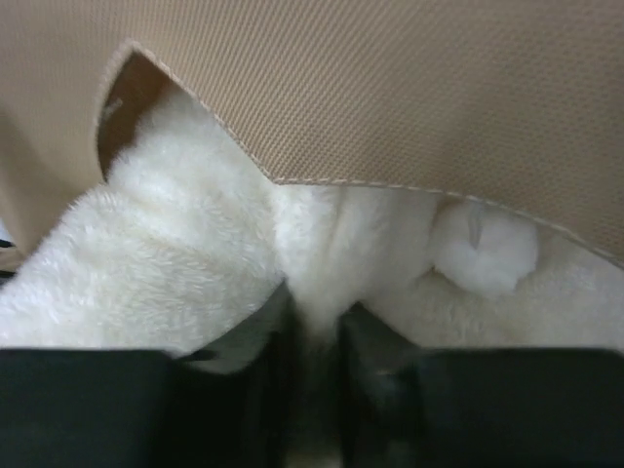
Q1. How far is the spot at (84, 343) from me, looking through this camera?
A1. 111 millimeters

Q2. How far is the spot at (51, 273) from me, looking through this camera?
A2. 119 millimeters

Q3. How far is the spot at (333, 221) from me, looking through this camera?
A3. 110 millimeters

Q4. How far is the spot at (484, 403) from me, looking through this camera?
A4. 31 millimeters

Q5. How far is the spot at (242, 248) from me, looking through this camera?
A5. 120 millimeters

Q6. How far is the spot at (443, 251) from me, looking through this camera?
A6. 120 millimeters

